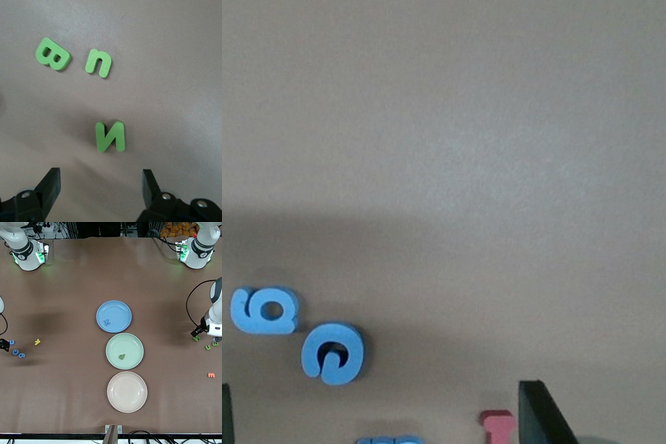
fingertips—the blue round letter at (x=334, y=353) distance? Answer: 9.0 centimetres
